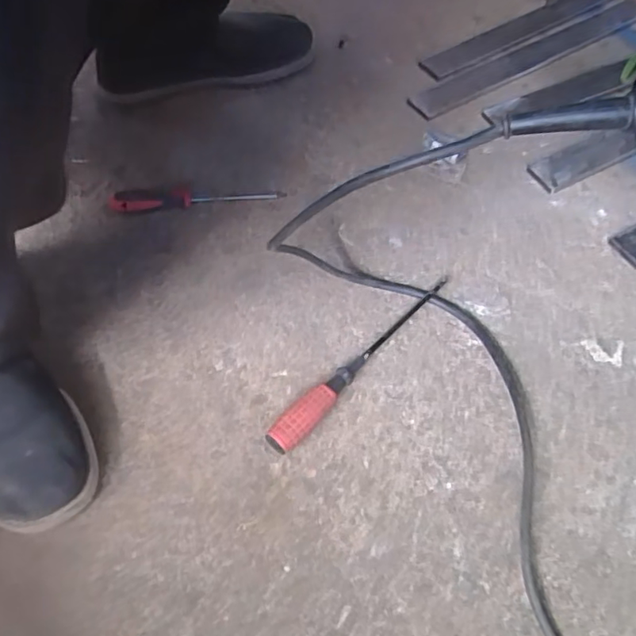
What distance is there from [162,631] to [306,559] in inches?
4.34

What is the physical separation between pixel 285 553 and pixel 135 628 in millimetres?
114

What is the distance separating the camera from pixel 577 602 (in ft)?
1.352

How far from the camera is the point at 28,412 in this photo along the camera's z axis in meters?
0.408

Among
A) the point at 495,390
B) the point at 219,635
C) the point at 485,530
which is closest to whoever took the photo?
the point at 219,635

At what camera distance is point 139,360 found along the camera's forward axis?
49.3 cm

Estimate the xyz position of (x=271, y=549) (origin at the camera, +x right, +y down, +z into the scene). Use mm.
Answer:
(-35, 171, 418)

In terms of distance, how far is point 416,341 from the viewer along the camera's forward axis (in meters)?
0.512

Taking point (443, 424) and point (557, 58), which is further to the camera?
point (557, 58)

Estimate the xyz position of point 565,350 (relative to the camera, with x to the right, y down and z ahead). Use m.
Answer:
(0.220, 0.029, 0.516)

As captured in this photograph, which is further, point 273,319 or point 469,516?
point 273,319

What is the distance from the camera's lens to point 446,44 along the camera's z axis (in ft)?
2.477

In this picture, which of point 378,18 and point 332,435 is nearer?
point 332,435

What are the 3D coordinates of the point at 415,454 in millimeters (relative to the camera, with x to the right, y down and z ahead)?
(78, 110, 459)

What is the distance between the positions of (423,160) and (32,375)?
0.326m

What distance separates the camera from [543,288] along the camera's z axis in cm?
55.0

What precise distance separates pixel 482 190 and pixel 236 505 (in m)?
0.410

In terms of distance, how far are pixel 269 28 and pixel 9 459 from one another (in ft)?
1.824

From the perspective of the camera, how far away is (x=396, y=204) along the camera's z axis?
0.593 metres

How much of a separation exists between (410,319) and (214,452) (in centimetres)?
21.1

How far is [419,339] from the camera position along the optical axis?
0.513 metres

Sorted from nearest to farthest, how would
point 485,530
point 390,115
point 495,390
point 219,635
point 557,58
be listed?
point 219,635 → point 485,530 → point 495,390 → point 390,115 → point 557,58

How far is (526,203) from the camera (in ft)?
2.001
